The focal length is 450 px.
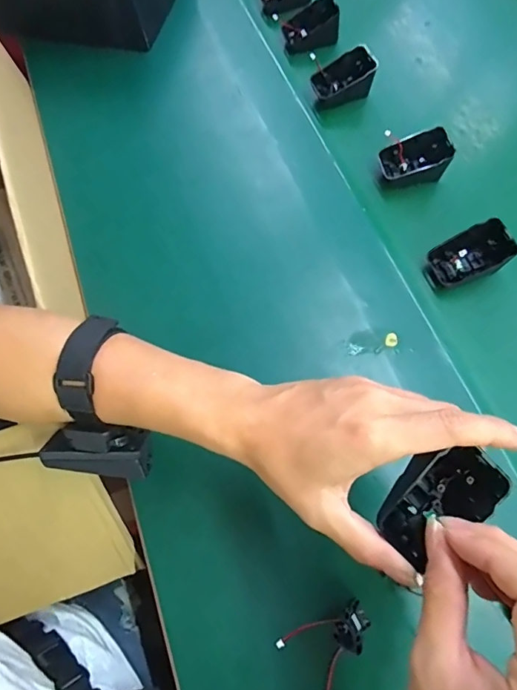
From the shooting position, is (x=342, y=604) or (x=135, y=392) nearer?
(x=135, y=392)

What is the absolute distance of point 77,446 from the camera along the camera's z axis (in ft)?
0.963

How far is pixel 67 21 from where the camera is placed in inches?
21.95

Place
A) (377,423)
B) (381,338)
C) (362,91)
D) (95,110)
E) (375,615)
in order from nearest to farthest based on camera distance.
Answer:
1. (377,423)
2. (375,615)
3. (381,338)
4. (362,91)
5. (95,110)

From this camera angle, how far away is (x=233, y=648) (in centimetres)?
33.4

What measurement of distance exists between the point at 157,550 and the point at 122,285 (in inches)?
12.84

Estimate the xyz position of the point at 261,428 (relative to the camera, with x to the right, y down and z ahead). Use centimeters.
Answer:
(0.2, 4.8, 25.4)

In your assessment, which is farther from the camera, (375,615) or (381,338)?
(381,338)

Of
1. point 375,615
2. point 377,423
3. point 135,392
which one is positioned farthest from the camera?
point 375,615

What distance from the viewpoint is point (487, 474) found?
253 millimetres

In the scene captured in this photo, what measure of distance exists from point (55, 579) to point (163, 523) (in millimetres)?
100

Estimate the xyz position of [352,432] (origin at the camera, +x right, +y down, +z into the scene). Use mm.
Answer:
(48, 45, 233)

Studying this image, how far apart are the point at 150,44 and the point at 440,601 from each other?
2.221 ft

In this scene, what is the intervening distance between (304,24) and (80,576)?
2.179 feet

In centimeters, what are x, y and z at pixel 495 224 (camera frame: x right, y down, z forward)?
(21.8, -11.0, 42.1)

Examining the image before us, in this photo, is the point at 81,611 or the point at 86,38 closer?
the point at 81,611

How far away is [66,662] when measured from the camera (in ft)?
1.275

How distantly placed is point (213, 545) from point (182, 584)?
0.039 meters

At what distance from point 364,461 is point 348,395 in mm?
37

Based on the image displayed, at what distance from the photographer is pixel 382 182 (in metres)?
0.501

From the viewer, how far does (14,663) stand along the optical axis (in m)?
0.361

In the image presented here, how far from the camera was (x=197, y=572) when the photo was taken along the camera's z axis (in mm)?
372

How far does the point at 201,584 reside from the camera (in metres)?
0.366
